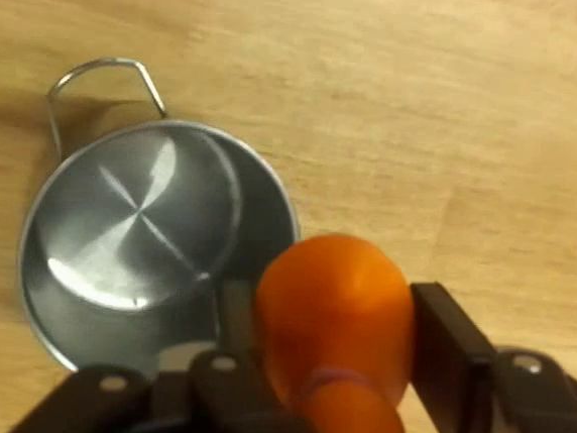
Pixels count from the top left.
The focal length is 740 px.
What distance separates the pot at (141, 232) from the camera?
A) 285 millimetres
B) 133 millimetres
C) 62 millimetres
A) 285 millimetres

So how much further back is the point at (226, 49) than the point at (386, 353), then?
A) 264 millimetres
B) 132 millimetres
B) 132 millimetres

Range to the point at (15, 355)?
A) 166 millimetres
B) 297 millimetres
B) 297 millimetres

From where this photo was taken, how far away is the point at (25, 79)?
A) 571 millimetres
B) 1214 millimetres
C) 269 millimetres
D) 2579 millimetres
C) 269 millimetres

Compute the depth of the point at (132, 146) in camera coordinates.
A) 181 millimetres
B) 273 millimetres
B) 273 millimetres

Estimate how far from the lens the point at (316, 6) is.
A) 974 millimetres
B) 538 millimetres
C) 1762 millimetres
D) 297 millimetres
D) 297 millimetres

